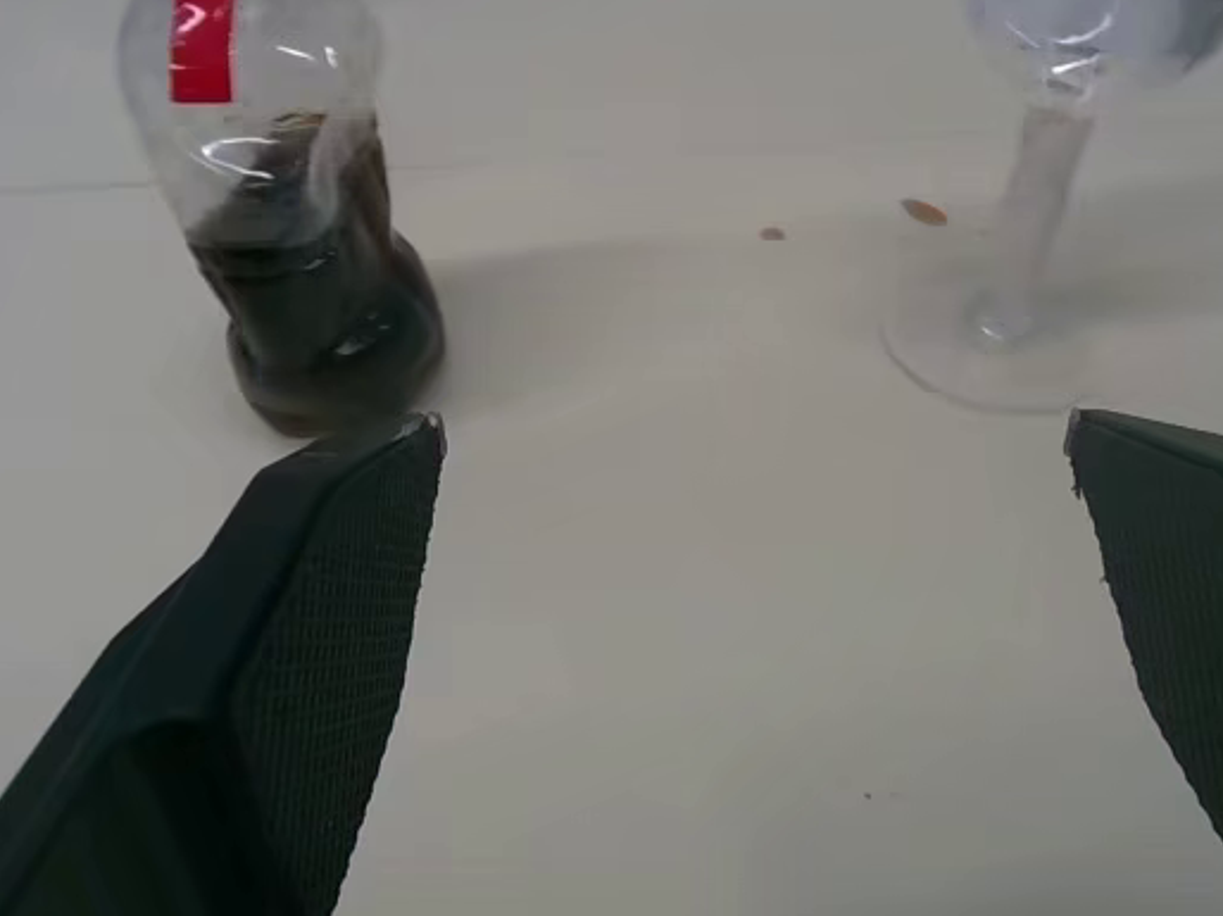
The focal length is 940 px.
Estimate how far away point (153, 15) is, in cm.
18.8
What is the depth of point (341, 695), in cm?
7.3
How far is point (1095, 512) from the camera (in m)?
0.097
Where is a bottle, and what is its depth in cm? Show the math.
Location: (248, 44)
Edge pixels: (138, 125), (377, 73)
Apparent span = √((377 − 138)² + (125 − 73)²) = 245 px
True span ≈ 5.3 cm
Depth = focal length × true span ÷ apparent span = 940 × 5.3 ÷ 245 = 20.3 cm
